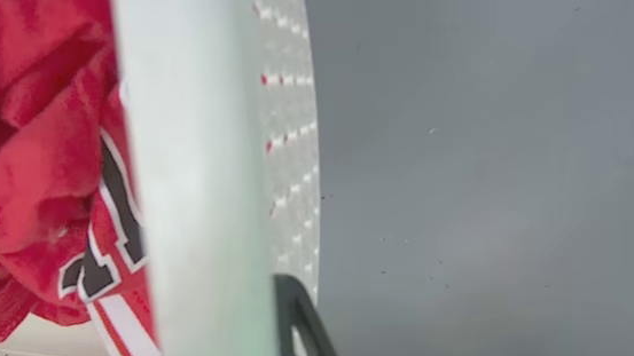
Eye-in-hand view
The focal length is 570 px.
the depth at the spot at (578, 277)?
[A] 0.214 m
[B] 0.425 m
[B]
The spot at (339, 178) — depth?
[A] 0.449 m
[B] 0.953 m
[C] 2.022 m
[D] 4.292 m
[A]
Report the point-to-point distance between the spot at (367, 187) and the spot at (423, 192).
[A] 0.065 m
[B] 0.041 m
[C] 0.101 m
[B]
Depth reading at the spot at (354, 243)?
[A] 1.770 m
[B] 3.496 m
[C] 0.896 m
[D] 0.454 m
[D]
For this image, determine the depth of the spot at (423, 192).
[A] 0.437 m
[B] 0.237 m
[A]
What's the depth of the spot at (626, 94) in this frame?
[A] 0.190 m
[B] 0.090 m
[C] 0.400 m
[C]
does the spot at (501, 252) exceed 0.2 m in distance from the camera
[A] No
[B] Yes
[B]
